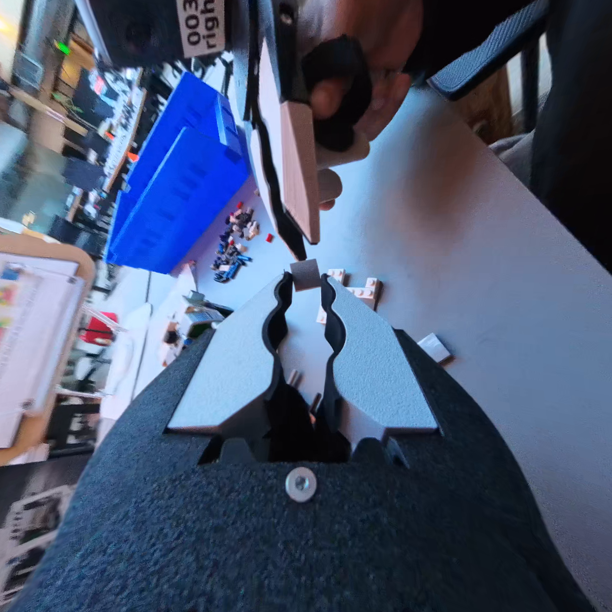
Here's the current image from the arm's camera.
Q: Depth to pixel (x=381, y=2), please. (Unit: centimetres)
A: Approx. 14 centimetres
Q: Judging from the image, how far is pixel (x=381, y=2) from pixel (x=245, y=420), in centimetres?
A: Approx. 22 centimetres
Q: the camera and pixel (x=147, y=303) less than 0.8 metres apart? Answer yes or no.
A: Yes
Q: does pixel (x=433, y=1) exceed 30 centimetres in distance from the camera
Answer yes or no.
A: No
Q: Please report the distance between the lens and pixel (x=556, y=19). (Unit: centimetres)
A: Approx. 16 centimetres
